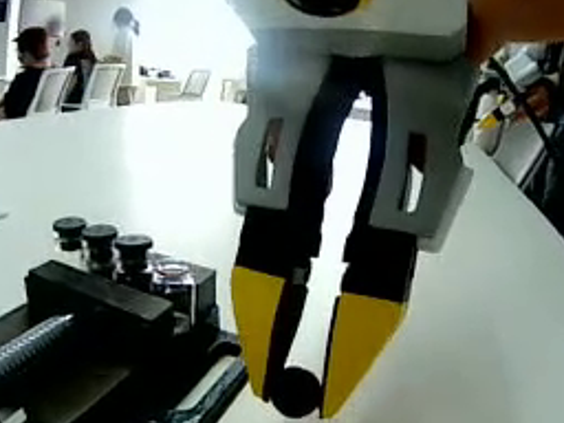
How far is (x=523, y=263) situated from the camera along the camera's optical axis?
425 millimetres

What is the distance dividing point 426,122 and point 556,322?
250 mm

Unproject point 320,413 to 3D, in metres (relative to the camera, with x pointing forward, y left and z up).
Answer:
(0.154, -0.013, -0.072)

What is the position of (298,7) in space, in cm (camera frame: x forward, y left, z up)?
(12.4, -0.4, 5.9)

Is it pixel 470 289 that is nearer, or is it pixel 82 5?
pixel 470 289

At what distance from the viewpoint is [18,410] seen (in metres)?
0.145

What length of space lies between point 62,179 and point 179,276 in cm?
39.9

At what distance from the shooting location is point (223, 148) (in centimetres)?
83.2

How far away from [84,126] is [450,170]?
1.000 m

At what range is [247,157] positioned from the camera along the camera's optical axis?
6.77 inches

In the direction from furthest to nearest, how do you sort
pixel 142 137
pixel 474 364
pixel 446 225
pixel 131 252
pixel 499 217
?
pixel 142 137 > pixel 499 217 > pixel 474 364 > pixel 131 252 > pixel 446 225

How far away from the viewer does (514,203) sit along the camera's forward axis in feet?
2.306

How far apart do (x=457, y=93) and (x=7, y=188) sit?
0.503m

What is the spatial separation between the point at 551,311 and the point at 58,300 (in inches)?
13.72

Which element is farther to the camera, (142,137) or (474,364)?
(142,137)

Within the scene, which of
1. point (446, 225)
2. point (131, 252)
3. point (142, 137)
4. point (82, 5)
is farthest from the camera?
point (82, 5)

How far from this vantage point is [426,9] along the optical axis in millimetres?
119

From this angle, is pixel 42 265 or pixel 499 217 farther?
pixel 499 217

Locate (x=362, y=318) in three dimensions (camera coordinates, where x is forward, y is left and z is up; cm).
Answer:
(14.7, -2.6, -3.5)

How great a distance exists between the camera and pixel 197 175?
621mm

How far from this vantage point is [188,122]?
45.89 inches

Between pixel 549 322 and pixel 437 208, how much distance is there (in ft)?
0.776

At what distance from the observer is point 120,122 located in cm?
109.7
